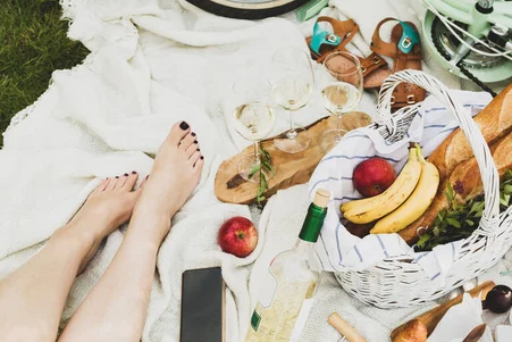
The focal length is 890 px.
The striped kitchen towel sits 1.48 m from the camera.
